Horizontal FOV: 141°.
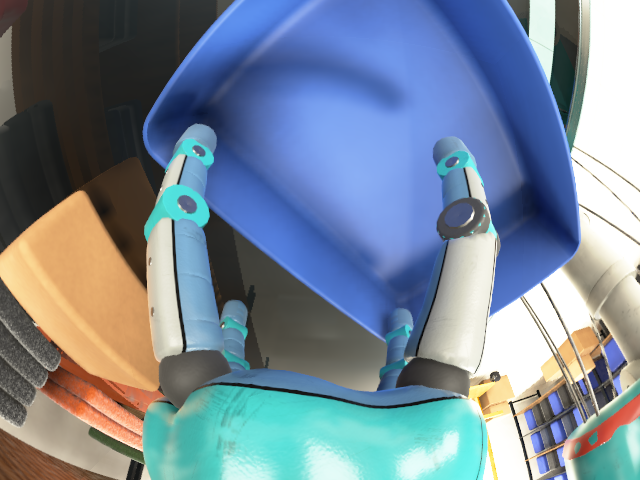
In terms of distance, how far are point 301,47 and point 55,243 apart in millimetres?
201

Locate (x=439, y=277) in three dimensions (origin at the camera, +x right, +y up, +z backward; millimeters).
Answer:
(27, -8, -54)

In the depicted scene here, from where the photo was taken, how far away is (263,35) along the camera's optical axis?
0.094 m

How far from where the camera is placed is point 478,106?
11.2 centimetres

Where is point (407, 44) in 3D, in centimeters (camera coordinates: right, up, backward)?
(4.3, 9.7, -9.8)

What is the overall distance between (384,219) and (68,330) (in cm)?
26.3

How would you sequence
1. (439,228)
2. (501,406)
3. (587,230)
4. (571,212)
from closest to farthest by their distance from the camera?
(439,228) → (571,212) → (587,230) → (501,406)

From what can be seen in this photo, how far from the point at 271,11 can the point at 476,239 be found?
11.0 cm

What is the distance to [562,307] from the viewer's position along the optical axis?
1609mm

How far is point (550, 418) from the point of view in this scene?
2.083 metres

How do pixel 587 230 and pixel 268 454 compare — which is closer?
pixel 268 454

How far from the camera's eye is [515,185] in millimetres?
137

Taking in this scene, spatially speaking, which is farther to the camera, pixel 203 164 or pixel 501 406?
pixel 501 406

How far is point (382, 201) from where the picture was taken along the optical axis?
150 mm

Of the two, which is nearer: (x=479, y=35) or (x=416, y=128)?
(x=479, y=35)

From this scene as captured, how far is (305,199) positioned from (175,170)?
9.1 cm

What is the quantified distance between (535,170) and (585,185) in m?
1.737

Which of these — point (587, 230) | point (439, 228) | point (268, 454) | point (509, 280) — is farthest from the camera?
point (587, 230)

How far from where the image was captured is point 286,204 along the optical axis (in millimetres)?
146

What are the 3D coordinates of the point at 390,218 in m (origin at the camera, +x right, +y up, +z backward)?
(0.044, 0.013, -0.156)

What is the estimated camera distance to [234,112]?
0.121 metres

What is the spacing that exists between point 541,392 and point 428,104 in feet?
21.034

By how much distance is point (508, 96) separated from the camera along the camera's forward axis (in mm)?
92
